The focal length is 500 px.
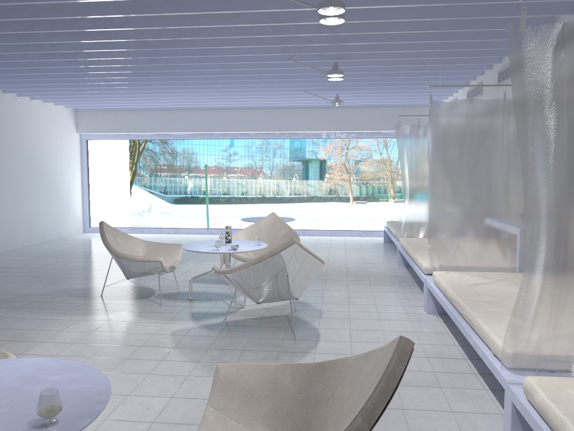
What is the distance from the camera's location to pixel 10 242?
793 cm

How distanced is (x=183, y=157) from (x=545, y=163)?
10.1 m

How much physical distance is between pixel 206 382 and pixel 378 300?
91.9 inches

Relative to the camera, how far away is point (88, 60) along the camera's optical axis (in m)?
5.73

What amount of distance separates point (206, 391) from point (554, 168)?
2.11m

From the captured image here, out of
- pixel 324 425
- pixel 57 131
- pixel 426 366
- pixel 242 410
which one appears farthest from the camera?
pixel 57 131

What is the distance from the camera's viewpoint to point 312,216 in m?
11.3

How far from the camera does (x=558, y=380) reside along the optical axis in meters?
2.01

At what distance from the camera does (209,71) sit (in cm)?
629

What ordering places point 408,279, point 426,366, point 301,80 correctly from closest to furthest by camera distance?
1. point 426,366
2. point 408,279
3. point 301,80

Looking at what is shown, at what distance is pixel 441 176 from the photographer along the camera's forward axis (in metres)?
4.31

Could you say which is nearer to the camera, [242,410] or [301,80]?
[242,410]

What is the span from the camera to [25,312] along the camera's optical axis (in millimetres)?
4409

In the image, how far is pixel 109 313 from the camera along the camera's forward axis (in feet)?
14.3

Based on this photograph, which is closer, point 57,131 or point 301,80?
point 301,80

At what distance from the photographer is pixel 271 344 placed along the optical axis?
359 cm

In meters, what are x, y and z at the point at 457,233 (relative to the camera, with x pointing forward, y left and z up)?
(4.33, -1.49, -0.15)

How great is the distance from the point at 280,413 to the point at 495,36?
162 inches

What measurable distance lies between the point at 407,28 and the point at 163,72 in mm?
3322

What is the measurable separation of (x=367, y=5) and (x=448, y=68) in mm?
2683

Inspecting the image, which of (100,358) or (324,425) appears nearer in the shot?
(324,425)

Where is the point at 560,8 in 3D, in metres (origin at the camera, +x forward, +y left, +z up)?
(3.85, -2.12, 1.60)

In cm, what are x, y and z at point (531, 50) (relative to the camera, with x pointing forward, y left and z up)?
(209, -103, 69)
